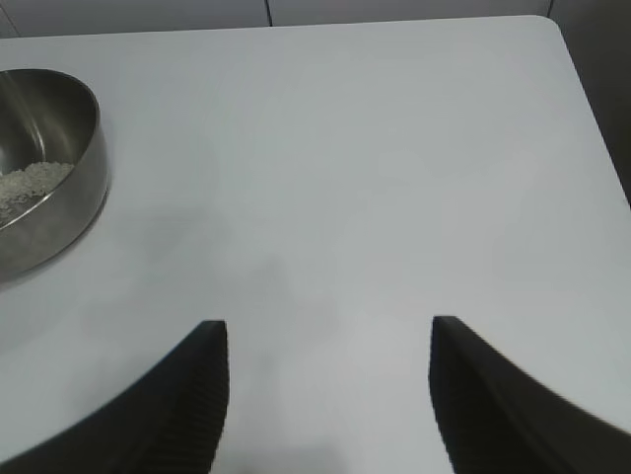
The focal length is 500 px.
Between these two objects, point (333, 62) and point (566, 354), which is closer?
point (566, 354)

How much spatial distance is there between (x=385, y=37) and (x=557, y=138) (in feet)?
0.87

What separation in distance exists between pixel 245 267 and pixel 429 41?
0.41 m

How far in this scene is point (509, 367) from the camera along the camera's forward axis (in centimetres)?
9.3

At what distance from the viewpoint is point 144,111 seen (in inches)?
22.20

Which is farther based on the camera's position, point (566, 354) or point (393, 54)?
point (393, 54)

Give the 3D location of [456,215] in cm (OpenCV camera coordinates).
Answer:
(12.3, -0.9, 45.0)

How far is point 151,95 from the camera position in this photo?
1.916 ft

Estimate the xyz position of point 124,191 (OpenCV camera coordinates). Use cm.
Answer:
(-18.3, -3.3, 47.9)

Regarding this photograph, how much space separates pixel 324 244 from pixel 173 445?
1.151ft

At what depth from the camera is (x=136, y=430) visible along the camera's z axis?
2.93 inches

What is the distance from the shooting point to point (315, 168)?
1.626ft

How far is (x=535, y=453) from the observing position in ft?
0.22

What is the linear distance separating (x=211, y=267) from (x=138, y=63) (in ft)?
1.13

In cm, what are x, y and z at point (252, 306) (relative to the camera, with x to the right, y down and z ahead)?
(-5.1, 6.2, 39.2)

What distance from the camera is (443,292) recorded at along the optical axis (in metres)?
0.40

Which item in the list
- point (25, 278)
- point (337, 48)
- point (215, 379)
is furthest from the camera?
point (337, 48)

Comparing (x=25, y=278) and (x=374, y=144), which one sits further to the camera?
(x=374, y=144)

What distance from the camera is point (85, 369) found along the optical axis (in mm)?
361

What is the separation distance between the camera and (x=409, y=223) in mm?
445

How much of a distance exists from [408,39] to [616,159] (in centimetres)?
33.3

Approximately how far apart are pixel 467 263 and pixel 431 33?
37.7 cm

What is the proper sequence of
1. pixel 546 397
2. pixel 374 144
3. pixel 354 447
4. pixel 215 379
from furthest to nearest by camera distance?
pixel 374 144 > pixel 354 447 > pixel 215 379 > pixel 546 397
